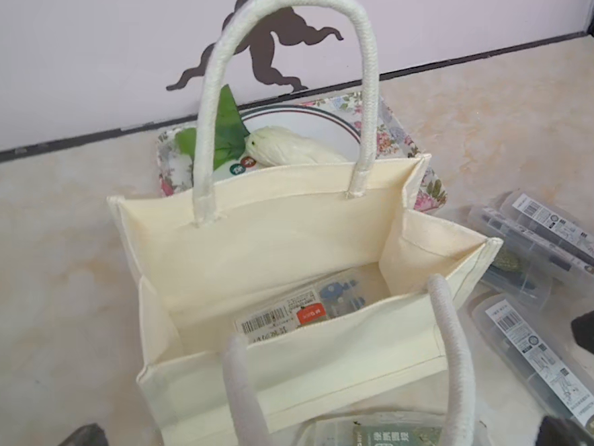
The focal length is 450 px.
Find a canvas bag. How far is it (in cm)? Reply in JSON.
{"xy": [229, 243], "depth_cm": 35.0}
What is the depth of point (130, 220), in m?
0.289
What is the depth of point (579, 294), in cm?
43.4
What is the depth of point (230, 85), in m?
0.622
